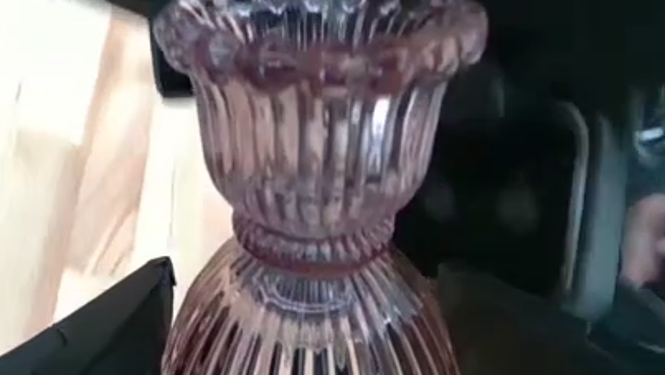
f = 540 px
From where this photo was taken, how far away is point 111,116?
It's 35.3 centimeters away.
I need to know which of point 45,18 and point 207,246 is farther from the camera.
The more distant is point 207,246.
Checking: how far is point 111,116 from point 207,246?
It comes to 12.0 centimeters.
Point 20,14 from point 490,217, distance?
It comes to 31.7 centimeters.
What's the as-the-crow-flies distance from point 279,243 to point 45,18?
Around 31.3 centimeters.
